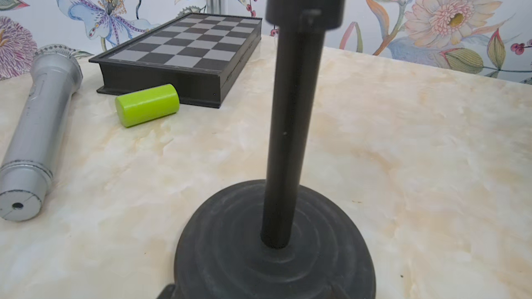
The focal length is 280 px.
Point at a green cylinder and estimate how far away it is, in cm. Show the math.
Location: (142, 105)
Opposite edges: (117, 113), (177, 96)
Size in the image = √((177 − 117)² + (113 − 96)²) = 62 px
Physical size ≈ 6.0 cm
Distance = focal length × physical size ÷ size in the image = 280 × 6.0 ÷ 62 = 27.1 cm
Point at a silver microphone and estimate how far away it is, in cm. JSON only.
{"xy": [28, 162], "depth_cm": 19.1}
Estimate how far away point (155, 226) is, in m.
0.19
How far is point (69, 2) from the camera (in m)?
0.45
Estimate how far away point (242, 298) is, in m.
0.13
